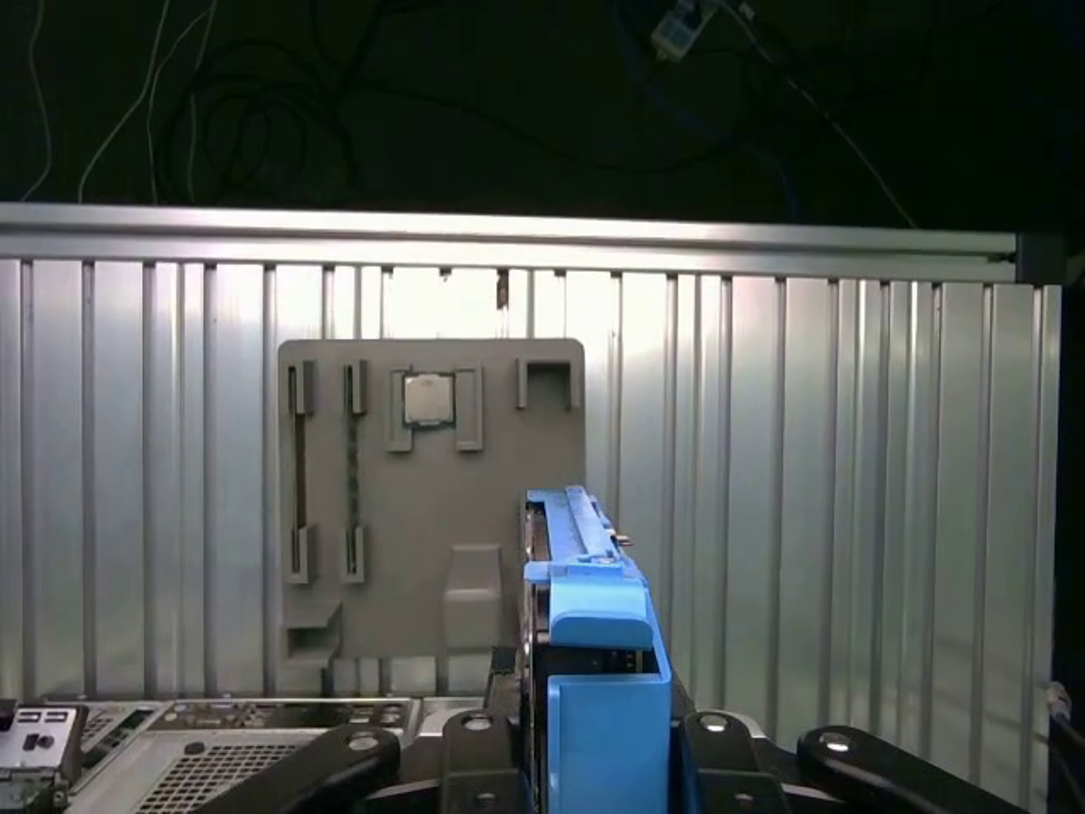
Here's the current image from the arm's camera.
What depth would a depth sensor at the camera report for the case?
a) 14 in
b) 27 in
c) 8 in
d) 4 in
a
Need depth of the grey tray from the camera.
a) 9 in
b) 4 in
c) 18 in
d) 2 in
c
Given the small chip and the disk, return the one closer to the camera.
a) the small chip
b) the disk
b
